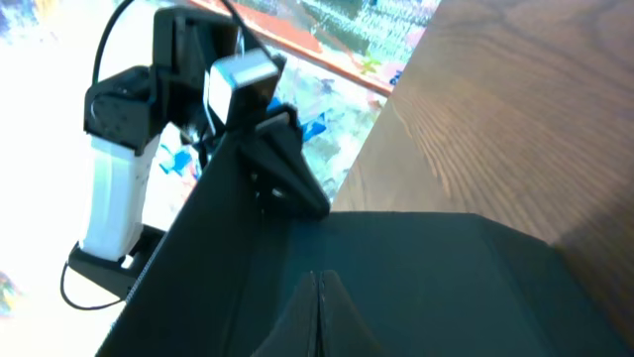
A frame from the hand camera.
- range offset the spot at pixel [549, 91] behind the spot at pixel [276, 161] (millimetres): 95
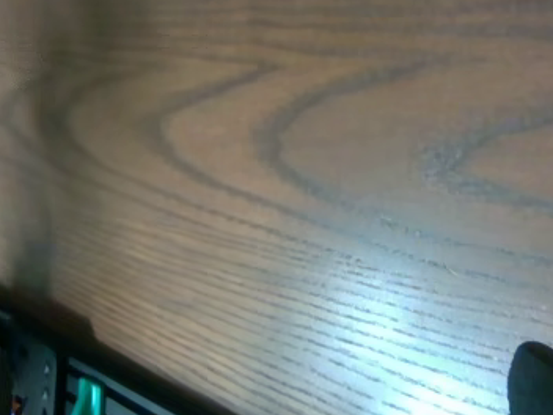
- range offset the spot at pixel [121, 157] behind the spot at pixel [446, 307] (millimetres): 125
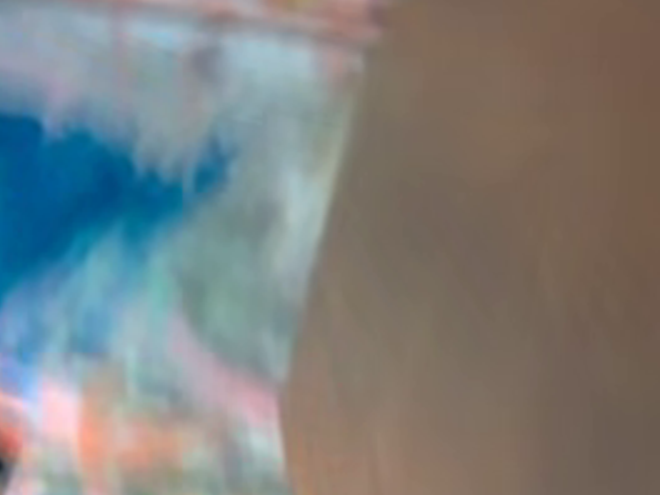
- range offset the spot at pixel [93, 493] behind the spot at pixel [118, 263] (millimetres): 194
